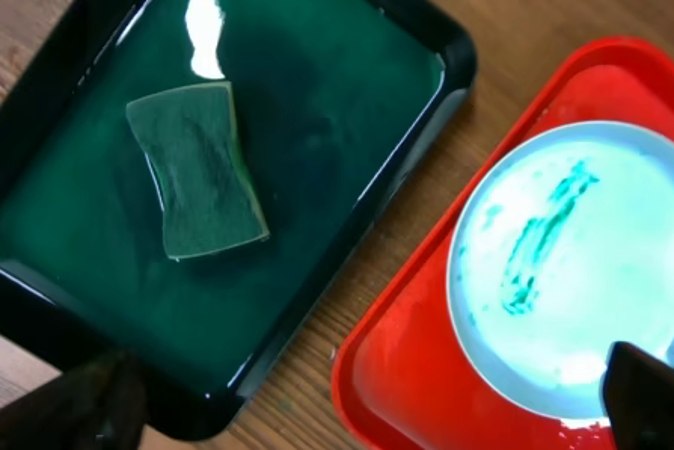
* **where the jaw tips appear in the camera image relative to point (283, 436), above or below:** above
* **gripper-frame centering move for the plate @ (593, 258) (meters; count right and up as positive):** (0.14, -0.10)
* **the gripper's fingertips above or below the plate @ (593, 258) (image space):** below
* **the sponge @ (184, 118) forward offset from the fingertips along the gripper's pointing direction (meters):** 0.18
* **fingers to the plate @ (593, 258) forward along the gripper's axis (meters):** 0.20
